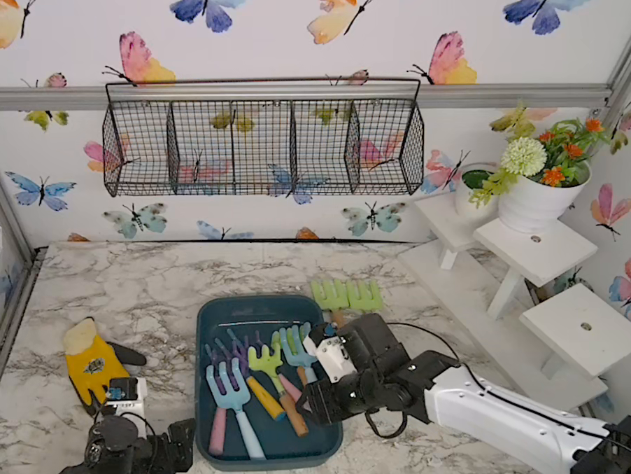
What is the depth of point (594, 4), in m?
0.853
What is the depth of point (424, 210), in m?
1.097
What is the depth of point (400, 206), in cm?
120.8
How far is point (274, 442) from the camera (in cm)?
92.8
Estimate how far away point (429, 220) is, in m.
1.078
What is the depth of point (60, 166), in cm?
108.5
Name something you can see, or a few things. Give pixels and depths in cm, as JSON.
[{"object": "small white pot", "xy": [483, 211], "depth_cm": 102.4}, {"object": "white flower pot", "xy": [533, 205], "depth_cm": 89.4}, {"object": "white stepped wooden shelf", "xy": [555, 344], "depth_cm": 88.2}, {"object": "artificial flowers", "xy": [560, 156], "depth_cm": 84.3}]
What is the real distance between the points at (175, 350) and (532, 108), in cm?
83.5
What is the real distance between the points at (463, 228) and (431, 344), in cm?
24.2
